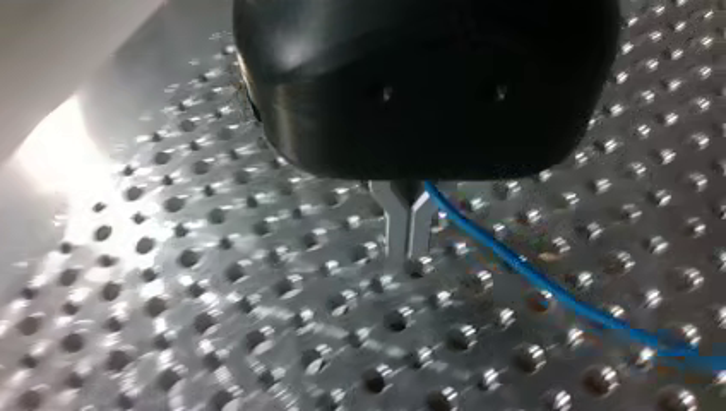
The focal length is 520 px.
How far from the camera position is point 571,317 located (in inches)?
6.28

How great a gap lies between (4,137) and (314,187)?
6.17 inches

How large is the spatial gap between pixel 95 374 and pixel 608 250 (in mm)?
171

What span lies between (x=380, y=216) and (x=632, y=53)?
135mm

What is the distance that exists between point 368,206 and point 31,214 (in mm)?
139

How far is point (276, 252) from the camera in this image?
187mm

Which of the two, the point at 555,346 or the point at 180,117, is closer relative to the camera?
the point at 555,346

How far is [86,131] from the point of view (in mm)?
239

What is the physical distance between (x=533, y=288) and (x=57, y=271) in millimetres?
170

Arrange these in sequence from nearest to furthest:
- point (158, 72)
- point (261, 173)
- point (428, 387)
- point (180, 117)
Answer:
point (428, 387), point (261, 173), point (180, 117), point (158, 72)

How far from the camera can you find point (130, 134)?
0.769 ft

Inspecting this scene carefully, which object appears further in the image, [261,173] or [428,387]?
[261,173]

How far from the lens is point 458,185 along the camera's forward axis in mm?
194

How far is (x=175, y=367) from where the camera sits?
0.17m

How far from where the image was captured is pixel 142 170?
0.22 m

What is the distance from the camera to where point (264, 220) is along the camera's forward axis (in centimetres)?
19.7

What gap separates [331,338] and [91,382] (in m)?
0.08

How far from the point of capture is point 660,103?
0.679ft

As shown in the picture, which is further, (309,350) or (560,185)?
(560,185)

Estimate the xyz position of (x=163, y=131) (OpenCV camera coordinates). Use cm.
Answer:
(-9.2, -4.0, 23.3)

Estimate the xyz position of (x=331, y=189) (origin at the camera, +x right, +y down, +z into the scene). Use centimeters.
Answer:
(-1.5, -1.3, 20.2)

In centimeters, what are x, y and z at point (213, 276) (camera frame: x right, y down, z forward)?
(-5.5, 1.9, 18.4)

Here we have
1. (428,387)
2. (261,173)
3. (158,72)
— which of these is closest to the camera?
(428,387)
